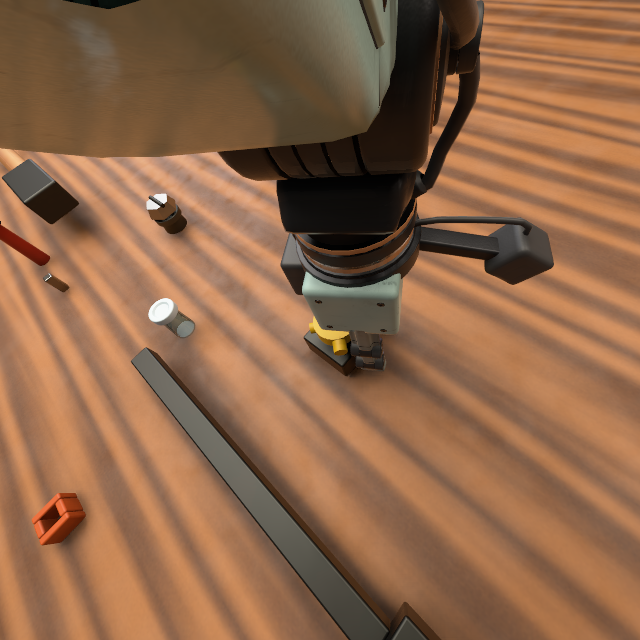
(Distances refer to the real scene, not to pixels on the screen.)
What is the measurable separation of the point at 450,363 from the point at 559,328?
10.4cm

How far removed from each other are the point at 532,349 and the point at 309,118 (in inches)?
12.60

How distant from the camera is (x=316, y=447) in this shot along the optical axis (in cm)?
28.1

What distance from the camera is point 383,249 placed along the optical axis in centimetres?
14.1

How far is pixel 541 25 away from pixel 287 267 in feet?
2.340

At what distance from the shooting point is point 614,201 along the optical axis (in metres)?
0.337

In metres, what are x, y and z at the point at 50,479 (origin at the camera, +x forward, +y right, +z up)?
(0.322, -0.282, -0.167)

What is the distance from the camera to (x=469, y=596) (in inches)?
8.39

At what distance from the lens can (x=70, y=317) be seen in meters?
0.433

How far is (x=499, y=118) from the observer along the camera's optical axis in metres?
0.441

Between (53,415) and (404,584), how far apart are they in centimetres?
40.5

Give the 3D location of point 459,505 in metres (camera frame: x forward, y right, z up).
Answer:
(0.239, 0.108, -0.144)

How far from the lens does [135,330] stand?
39.6cm

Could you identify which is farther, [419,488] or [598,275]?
[598,275]

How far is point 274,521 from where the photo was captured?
0.229 meters

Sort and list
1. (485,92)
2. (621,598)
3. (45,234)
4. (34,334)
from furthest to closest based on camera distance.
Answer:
(45,234) → (485,92) → (34,334) → (621,598)

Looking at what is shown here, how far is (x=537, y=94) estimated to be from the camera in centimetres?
44.9

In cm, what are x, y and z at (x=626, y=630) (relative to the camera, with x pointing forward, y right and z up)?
(19.1, 19.0, -19.3)

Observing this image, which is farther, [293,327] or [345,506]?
[293,327]

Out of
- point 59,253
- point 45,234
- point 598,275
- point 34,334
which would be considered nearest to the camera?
point 598,275

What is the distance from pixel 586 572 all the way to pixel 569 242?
0.290 meters

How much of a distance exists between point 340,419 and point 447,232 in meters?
0.193

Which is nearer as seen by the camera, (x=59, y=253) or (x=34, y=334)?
(x=34, y=334)
